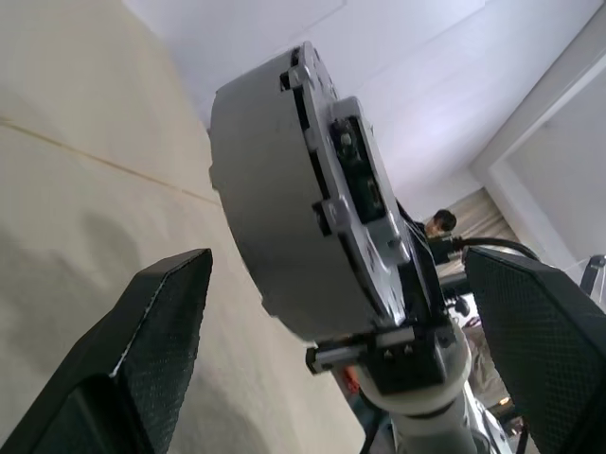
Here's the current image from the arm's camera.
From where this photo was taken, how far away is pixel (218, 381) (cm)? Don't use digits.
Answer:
twenty-six centimetres
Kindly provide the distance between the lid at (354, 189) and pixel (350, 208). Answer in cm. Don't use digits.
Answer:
one centimetre
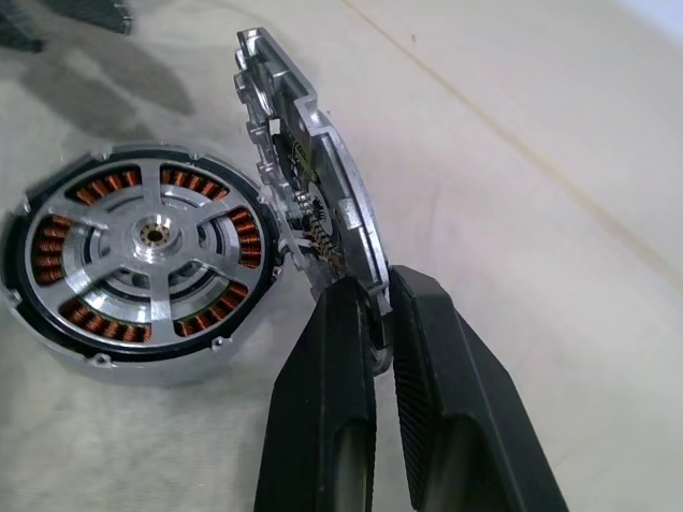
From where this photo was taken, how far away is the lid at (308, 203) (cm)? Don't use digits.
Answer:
eleven centimetres
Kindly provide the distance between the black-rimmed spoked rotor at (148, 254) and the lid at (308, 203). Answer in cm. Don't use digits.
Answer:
seven centimetres
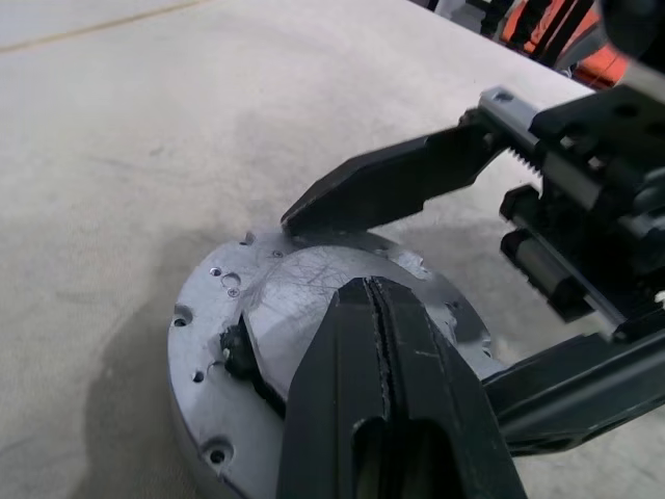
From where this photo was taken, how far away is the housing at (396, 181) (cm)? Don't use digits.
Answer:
fourteen centimetres
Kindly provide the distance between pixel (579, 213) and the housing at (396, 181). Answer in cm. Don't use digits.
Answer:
six centimetres
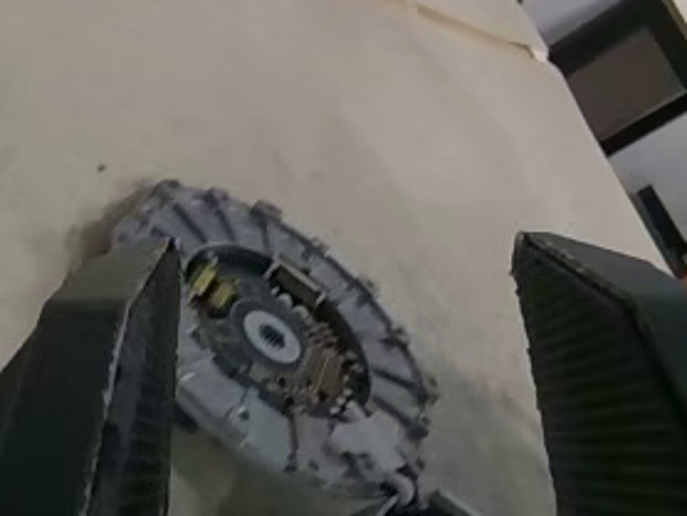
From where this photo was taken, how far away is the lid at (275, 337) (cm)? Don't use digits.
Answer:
twenty-one centimetres
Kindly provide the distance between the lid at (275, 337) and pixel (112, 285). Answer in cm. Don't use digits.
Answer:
thirteen centimetres
